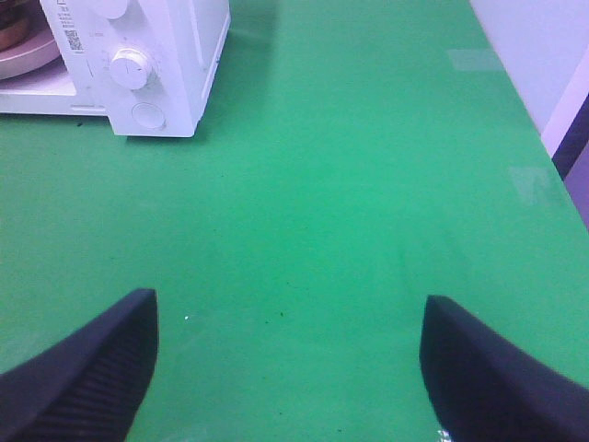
The gripper tips — how far from the microwave @ (x=170, y=55), in cm? about 39.0 centimetres
